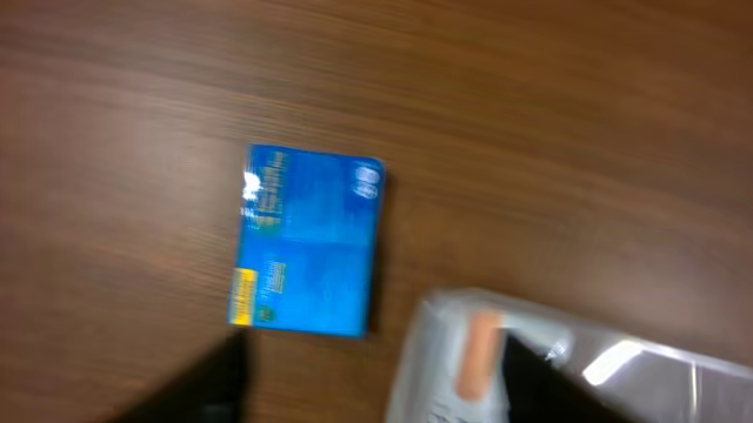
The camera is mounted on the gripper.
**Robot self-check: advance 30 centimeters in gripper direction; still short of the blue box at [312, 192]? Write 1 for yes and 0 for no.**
0

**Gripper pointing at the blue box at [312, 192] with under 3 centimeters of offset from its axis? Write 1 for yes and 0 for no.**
0

